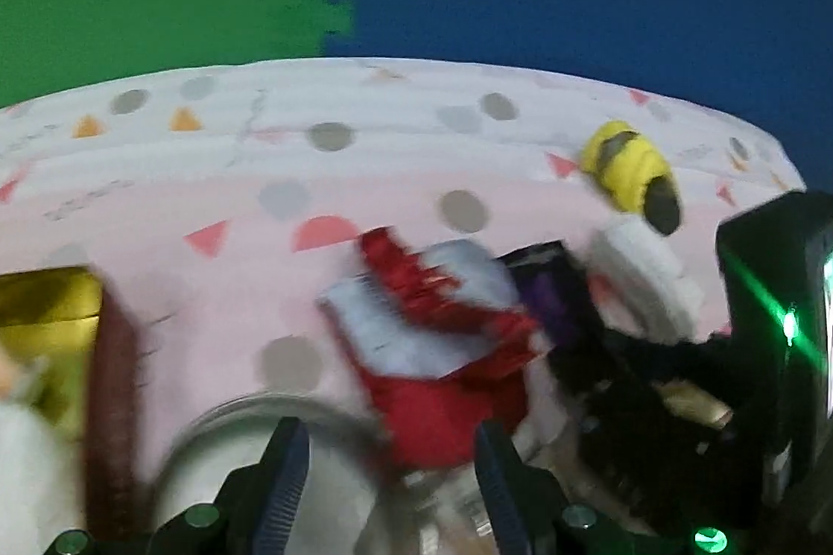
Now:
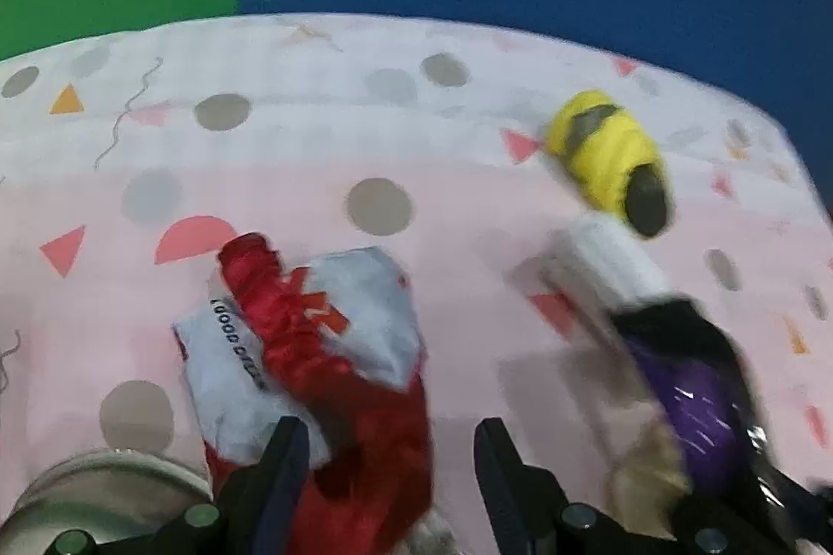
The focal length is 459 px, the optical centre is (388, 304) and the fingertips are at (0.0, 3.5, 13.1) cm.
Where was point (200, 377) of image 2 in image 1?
[355, 325]
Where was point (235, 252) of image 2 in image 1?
[372, 239]
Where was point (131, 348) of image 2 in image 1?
[280, 313]
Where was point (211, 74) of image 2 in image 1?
[312, 105]
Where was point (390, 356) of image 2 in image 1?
[498, 306]
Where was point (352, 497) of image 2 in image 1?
[475, 414]
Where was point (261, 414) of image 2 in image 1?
[410, 344]
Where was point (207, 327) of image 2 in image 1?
[354, 293]
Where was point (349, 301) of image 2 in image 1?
[462, 271]
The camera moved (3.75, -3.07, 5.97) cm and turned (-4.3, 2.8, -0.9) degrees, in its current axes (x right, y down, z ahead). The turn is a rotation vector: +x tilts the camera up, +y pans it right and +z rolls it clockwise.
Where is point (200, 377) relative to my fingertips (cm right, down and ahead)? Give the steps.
Match in image 1: (355, 325)
Lens distortion: too large to triangulate
Depth by eye ≈ 14.2 cm
Right of the camera ≈ -6.2 cm
Down from the camera ≈ 2.4 cm
From the fingertips = (right, down, depth) - fingertips = (-6.2, 2.4, 14.2) - (0.0, 3.5, 13.1) = (-6.2, -1.1, 1.1) cm
Between the fingers? no
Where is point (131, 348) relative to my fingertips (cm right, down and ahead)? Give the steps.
Match in image 1: (280, 313)
Lens distortion: too large to triangulate
Depth by eye ≈ 16.0 cm
Right of the camera ≈ -10.1 cm
Down from the camera ≈ 1.7 cm
From the fingertips = (right, down, depth) - fingertips = (-10.1, 1.7, 16.0) - (0.0, 3.5, 13.1) = (-10.1, -1.8, 2.9) cm
Between the fingers? no
